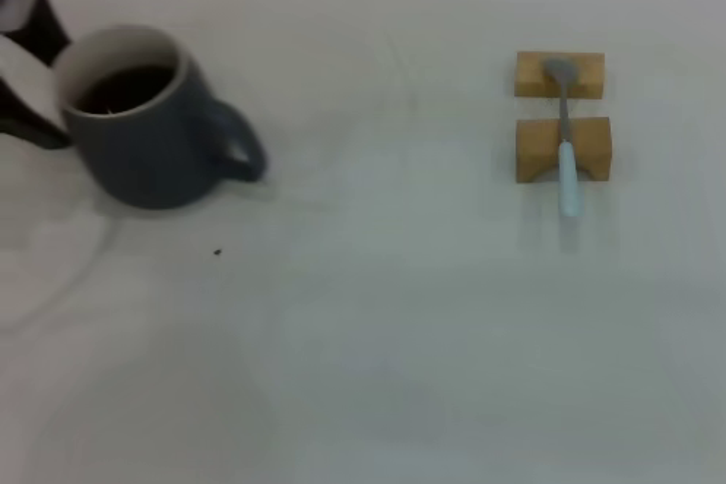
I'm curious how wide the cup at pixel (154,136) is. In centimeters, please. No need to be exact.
Probably around 9 centimeters.
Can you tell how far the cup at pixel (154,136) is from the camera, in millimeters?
Approximately 532 millimeters.
